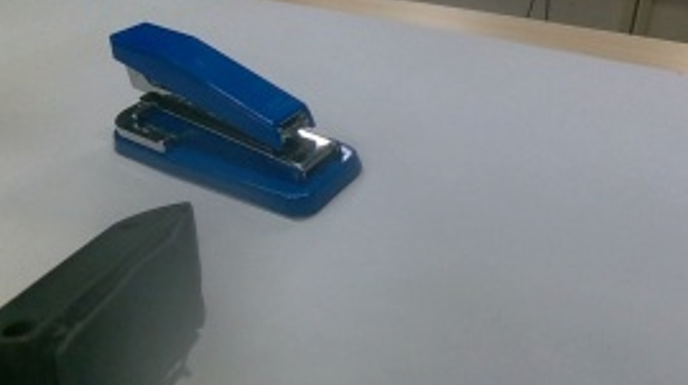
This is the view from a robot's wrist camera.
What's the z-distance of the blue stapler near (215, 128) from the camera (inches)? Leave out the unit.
10.3
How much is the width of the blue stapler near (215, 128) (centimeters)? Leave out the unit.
5.8
